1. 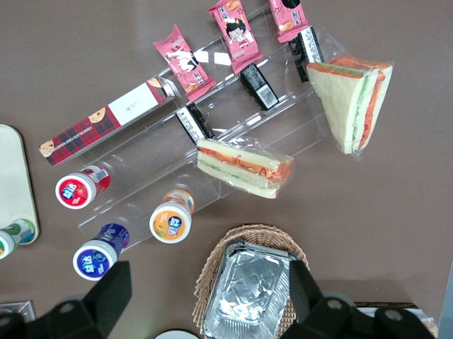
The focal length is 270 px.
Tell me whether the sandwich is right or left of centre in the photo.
right
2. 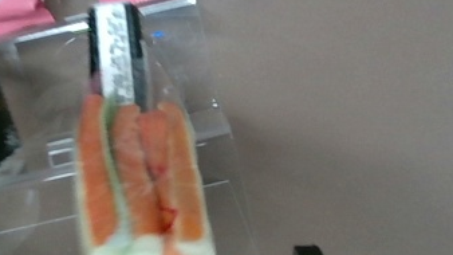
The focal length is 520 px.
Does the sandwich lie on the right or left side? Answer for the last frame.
left
